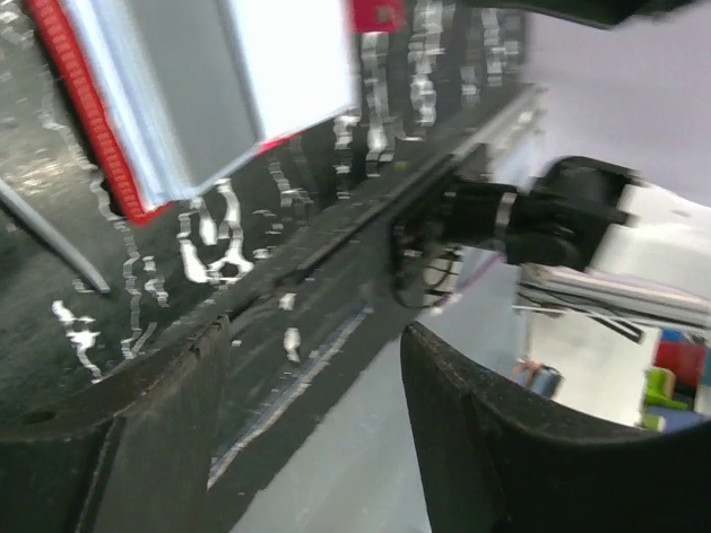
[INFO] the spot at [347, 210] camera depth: 352 mm
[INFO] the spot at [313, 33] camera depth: 245 mm
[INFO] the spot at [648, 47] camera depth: 572 mm
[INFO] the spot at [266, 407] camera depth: 318 mm
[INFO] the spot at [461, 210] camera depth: 452 mm
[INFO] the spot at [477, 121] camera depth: 520 mm
